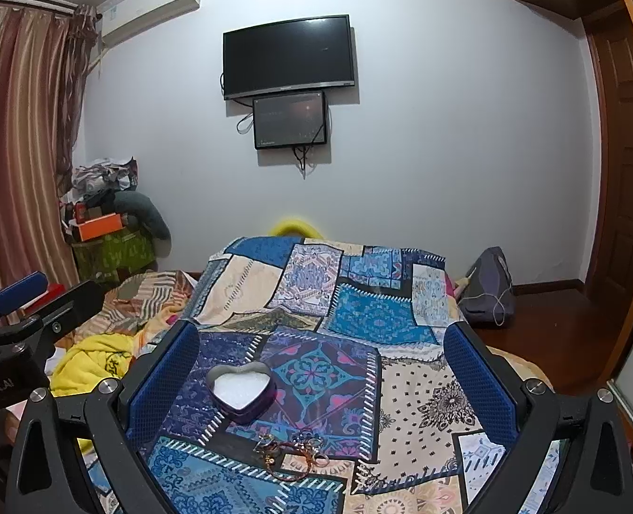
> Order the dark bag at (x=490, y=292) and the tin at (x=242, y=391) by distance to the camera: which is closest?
I'd say the tin.
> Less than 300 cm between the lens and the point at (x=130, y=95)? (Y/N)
Y
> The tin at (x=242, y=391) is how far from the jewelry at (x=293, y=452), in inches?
Close to 4.6 in.
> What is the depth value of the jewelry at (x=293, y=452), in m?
Depth: 0.309 m.
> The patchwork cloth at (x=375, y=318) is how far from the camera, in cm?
Its depth is about 73.9 cm.
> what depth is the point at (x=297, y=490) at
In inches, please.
Close to 9.8 in.
